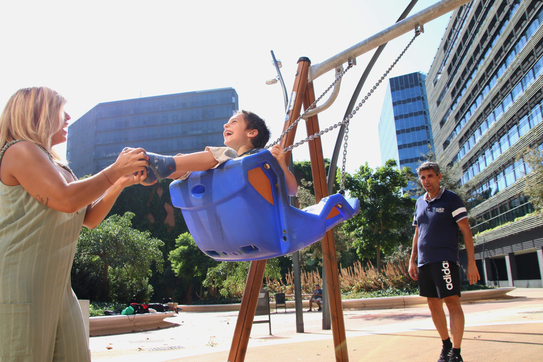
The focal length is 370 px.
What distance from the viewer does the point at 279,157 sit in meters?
2.19

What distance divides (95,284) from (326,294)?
1953 cm

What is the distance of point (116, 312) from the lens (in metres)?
15.9

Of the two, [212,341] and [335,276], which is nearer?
[335,276]

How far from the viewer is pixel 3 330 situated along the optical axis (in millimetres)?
1330

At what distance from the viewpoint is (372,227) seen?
61.9ft

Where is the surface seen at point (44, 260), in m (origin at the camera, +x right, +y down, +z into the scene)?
(-0.88, 0.31, 1.44)

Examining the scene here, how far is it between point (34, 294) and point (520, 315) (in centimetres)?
881

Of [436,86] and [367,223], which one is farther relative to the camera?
[436,86]

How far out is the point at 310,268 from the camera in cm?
3534

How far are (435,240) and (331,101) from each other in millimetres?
1621

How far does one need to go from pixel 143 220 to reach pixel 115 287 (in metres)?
22.8

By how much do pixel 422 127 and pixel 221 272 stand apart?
58749 millimetres

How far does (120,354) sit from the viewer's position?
613cm

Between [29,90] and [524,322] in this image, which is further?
[524,322]

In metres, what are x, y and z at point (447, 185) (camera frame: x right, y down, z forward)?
(13.05, 0.32, 27.61)

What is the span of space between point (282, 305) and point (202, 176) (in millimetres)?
15474

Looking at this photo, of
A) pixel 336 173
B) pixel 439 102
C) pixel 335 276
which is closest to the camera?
pixel 335 276

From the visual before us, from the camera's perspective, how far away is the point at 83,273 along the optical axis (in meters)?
22.3

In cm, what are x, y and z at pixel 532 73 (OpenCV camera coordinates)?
(1967, -811, 2798)

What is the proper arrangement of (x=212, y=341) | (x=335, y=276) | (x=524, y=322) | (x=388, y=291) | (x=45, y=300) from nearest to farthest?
(x=45, y=300) → (x=335, y=276) → (x=524, y=322) → (x=212, y=341) → (x=388, y=291)

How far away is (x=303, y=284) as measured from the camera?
2259 cm

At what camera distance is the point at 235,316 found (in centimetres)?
1633
